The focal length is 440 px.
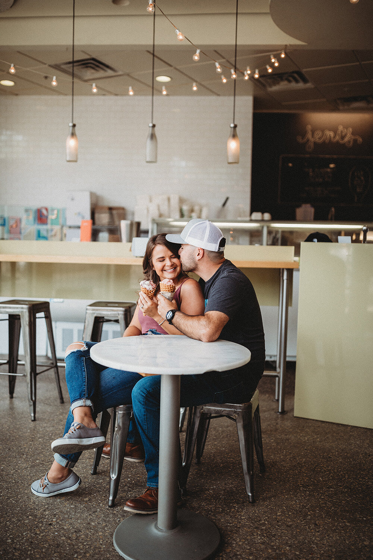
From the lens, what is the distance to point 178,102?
657 centimetres

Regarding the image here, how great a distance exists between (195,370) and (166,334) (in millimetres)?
755

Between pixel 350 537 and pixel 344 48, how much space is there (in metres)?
4.46

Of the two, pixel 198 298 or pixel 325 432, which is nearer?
pixel 198 298

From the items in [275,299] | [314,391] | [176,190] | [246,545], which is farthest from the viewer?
[176,190]

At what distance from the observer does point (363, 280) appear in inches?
115

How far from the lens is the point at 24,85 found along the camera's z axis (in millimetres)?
6328

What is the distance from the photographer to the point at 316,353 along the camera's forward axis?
3043 millimetres

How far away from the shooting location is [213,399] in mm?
1947

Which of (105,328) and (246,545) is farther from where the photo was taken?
(105,328)

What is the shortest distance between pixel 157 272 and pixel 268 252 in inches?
70.9

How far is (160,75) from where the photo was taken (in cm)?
568

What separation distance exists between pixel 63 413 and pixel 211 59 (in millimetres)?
4100

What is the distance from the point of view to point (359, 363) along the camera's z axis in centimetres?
297

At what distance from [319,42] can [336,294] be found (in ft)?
9.30

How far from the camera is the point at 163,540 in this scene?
1.67 metres

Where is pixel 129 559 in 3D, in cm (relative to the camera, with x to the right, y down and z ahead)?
(-20, 100, 158)

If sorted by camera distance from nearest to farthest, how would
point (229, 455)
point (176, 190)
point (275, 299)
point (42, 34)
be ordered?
point (229, 455), point (275, 299), point (42, 34), point (176, 190)

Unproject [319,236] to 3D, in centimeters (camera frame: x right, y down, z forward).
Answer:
(103, -34, 343)

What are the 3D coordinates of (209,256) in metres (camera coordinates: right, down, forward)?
(0.11, -0.11, 2.06)

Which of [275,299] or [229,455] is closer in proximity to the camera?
[229,455]

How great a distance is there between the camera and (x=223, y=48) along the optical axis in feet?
15.5

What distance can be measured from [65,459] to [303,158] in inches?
241
